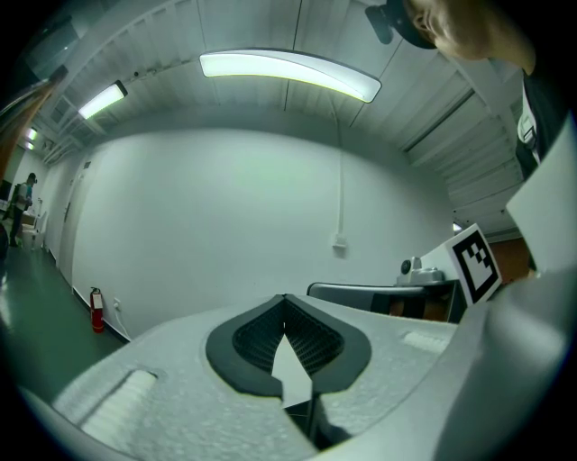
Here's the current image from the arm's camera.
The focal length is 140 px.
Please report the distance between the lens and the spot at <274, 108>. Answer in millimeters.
Looks like 1112 millimeters.

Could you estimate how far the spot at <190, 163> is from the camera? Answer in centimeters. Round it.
Its depth is about 90 centimeters.

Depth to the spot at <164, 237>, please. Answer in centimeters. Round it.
About 78 centimeters from the camera.

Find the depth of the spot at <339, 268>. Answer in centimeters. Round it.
The spot at <339, 268> sits about 87 centimeters away.

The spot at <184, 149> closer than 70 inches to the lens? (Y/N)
Y

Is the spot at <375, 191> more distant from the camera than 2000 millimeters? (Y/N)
N

